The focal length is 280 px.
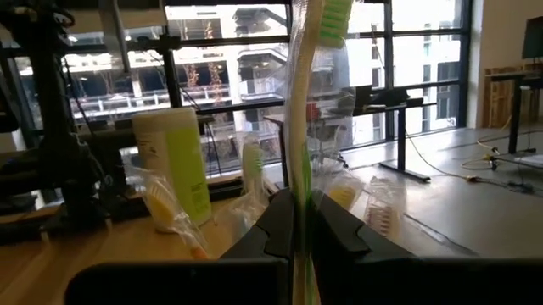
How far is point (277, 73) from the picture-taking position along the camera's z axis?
3.688 metres

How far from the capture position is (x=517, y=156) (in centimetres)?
281.3

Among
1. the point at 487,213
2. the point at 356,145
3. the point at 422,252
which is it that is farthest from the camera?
the point at 356,145

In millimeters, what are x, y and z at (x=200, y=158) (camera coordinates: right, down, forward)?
(-138, 12, 495)

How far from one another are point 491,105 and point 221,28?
14.525 feet

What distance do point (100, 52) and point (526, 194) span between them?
4474 millimetres

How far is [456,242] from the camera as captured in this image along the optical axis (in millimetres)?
1719

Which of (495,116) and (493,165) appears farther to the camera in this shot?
(495,116)

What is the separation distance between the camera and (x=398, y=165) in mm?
3136

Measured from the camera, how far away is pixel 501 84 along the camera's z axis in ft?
14.295

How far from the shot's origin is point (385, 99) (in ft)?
8.995

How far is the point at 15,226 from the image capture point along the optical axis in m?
0.518

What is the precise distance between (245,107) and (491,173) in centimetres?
286.8

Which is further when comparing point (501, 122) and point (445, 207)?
point (501, 122)

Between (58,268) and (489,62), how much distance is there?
566.6cm

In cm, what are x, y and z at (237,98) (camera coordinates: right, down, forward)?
(-51.9, -70.6, 362.7)

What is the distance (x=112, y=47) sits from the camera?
0.956 metres
